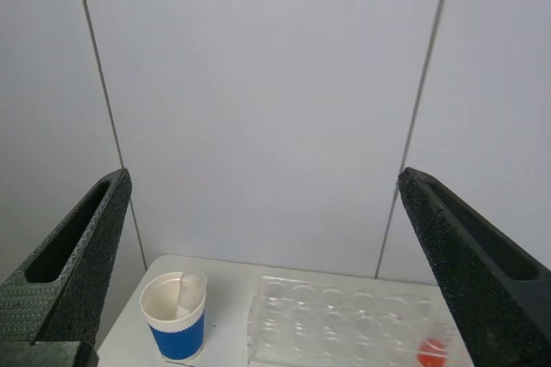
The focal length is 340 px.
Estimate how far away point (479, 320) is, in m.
0.079
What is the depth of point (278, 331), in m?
0.448
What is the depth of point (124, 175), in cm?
11.4
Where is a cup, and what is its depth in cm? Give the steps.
Location: (176, 331)
Opposite edges: (169, 359), (174, 272)
Apparent span = sqrt((174 - 169)**2 + (359 - 272)**2) = 87 px
True span ~ 10.7 cm
Distance = focal length * true span / apparent span = 340 * 10.7 / 87 = 41.8 cm
